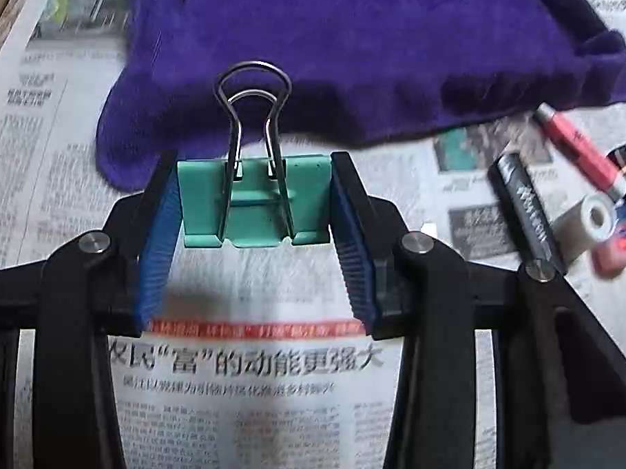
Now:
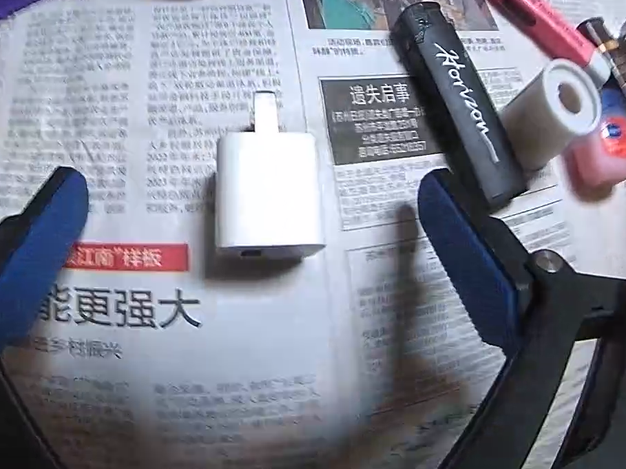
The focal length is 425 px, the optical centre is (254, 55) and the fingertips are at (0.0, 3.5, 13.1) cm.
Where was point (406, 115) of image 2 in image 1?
[497, 229]
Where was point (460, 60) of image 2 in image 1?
[530, 192]
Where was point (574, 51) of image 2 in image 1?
[604, 176]
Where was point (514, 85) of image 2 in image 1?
[562, 204]
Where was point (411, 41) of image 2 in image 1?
[501, 180]
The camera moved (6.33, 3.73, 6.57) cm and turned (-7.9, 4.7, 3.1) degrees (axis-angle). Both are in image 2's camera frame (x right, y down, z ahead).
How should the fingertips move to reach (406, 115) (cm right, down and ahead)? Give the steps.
Same point in image 1: (497, 229)
Lens distortion: too large to triangulate
Depth by eye ≈ 13.6 cm
Right of the camera ≈ 5.2 cm
Down from the camera ≈ 2.0 cm
From the fingertips = (right, down, depth) - fingertips = (5.2, 2.0, 13.6) - (0.0, 3.5, 13.1) = (5.2, -1.5, 0.5) cm
If I closed now, would that point be between the fingertips? no
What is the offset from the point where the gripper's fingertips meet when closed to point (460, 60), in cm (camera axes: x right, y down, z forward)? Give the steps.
Same point in image 1: (530, 192)
Lens distortion: too large to triangulate
Depth by eye ≈ 13.7 cm
Right of the camera ≈ 7.3 cm
Down from the camera ≈ 0.2 cm
From the fingertips = (right, down, depth) - fingertips = (7.3, 0.2, 13.7) - (0.0, 3.5, 13.1) = (7.3, -3.3, 0.6) cm
If I closed now, would that point be between the fingertips? no
